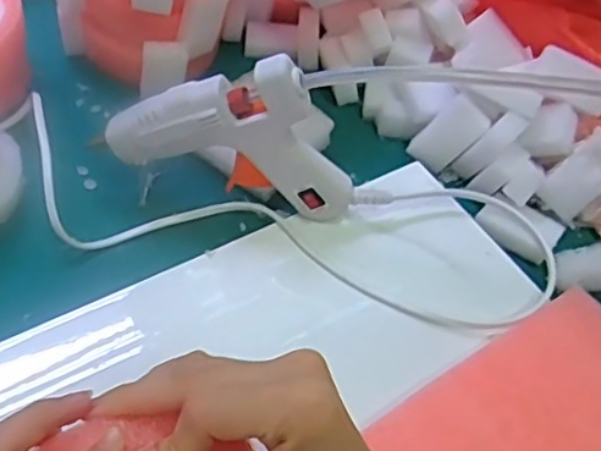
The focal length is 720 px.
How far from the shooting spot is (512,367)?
39.1 centimetres

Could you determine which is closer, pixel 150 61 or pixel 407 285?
pixel 407 285

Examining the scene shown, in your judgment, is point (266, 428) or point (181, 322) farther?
point (181, 322)

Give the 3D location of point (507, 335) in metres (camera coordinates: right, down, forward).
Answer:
(0.112, 0.061, 0.405)

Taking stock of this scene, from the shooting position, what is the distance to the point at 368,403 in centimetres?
38.4

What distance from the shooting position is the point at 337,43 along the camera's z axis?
0.516 meters

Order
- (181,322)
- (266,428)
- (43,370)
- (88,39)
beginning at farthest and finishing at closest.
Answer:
(88,39) → (181,322) → (43,370) → (266,428)

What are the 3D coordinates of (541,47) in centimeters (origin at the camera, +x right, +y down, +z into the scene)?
(15.1, -11.2, 48.3)

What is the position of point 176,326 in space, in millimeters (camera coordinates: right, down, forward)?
(-68, 56, 387)

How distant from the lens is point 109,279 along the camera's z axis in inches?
16.05

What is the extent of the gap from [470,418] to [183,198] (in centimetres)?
20.9

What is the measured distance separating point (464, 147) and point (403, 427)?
20.0cm

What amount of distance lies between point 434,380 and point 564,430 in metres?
0.068

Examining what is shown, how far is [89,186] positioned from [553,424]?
0.975 feet

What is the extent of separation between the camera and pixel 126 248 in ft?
1.375

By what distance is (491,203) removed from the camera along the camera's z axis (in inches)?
18.14

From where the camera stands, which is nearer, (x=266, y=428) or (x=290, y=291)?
(x=266, y=428)

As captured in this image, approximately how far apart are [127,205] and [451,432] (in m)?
0.228

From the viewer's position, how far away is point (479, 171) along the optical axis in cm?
47.4

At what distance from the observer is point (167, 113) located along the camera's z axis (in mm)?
386

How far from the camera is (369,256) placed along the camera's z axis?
432 mm

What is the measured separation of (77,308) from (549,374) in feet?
0.841

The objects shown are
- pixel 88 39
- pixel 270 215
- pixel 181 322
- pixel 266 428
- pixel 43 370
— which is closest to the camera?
pixel 266 428
